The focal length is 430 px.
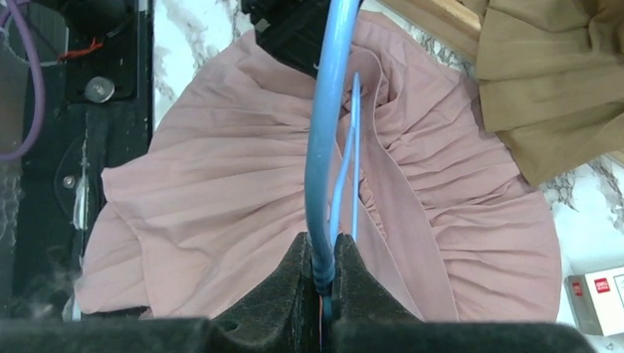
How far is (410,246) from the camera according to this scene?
344mm

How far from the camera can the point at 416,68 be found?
430mm

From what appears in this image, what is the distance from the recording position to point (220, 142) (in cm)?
38.5

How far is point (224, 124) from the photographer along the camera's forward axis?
40.9 centimetres

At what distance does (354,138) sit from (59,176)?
29.8 centimetres

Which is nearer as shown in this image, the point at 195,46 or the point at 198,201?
the point at 198,201

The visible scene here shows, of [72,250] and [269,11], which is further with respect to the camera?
[72,250]

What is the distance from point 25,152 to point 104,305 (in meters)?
0.16

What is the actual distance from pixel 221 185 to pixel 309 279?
282 mm

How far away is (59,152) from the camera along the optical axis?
453mm

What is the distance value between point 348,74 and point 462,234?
0.18 meters

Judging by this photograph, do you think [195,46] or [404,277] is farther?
[195,46]

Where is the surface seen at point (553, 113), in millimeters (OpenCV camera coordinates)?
(231, -60, 395)

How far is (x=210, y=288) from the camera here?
0.36 meters

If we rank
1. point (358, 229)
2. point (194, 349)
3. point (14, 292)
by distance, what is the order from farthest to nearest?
1. point (14, 292)
2. point (358, 229)
3. point (194, 349)

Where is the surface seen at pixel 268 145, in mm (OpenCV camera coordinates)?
(-36, -26, 372)

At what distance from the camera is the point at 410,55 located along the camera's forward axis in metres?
0.43

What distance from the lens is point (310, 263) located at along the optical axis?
113 mm

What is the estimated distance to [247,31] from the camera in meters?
0.49

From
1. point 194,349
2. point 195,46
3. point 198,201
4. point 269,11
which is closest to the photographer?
point 194,349

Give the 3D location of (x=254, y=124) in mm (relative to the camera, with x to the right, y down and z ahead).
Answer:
(-51, -46, 392)

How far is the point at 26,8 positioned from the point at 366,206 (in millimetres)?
443

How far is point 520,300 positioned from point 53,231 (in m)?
0.45
